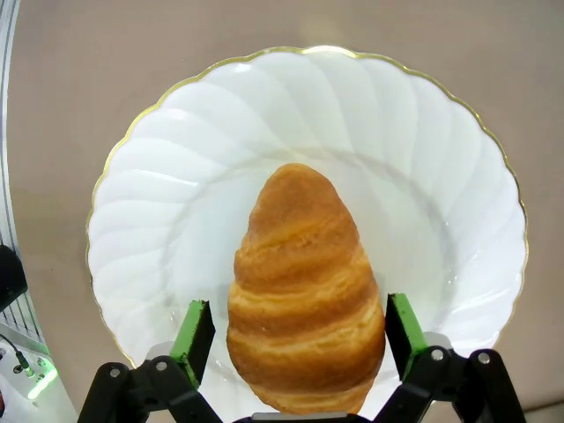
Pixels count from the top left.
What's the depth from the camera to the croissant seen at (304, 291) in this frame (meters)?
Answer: around 0.106 m
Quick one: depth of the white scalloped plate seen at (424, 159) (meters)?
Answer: around 0.115 m
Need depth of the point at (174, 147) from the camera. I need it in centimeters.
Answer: around 12.0 cm
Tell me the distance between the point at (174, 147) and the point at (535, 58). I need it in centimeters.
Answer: around 17.0 cm
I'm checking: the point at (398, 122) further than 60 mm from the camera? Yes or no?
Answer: yes
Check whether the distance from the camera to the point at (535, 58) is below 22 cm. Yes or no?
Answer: yes
